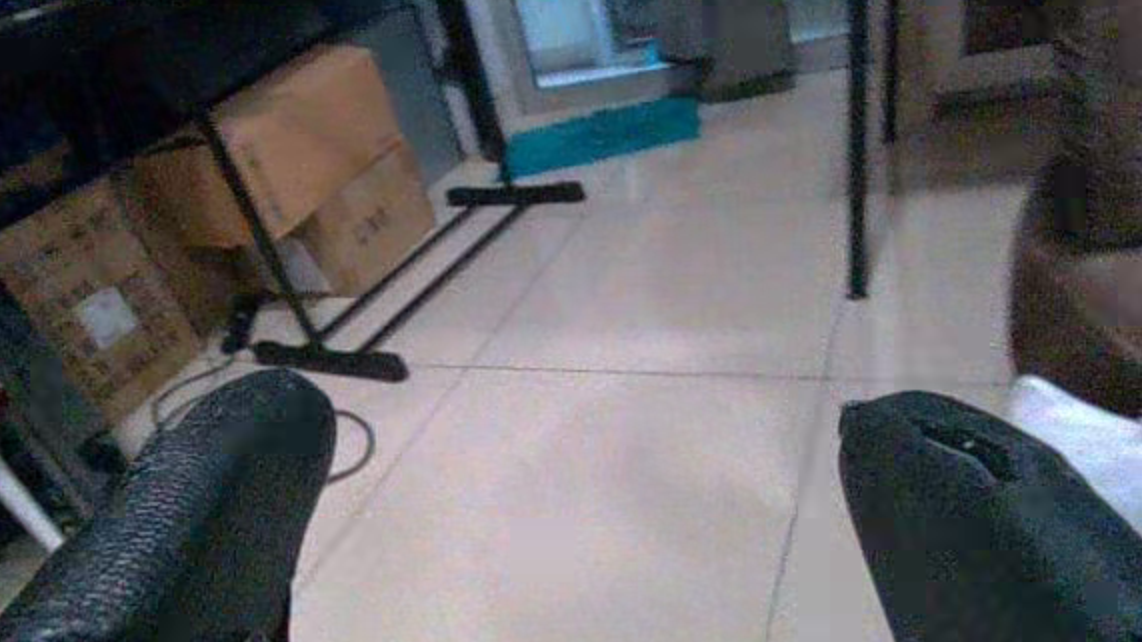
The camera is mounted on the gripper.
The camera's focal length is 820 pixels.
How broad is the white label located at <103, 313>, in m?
In reality, the white label located at <103, 313> is 0.080 m wide.
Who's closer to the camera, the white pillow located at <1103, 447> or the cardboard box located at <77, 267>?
Between the cardboard box located at <77, 267> and the white pillow located at <1103, 447>, the nearer to the camera turns out to be the white pillow.
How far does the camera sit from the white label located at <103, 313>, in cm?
Along the camera's viewing axis, the white label located at <103, 313> is 140.0 cm out.
